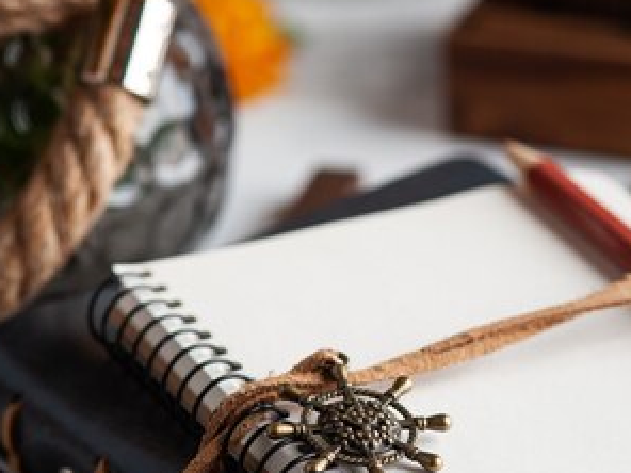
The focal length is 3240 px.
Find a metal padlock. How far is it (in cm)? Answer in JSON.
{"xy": [135, 28], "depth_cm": 73.0}
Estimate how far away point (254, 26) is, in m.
0.90
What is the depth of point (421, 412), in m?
0.65
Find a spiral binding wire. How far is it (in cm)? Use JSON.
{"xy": [261, 457], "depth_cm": 63.6}
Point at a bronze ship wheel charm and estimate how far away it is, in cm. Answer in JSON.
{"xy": [361, 427], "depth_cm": 63.2}
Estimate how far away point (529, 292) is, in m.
0.69
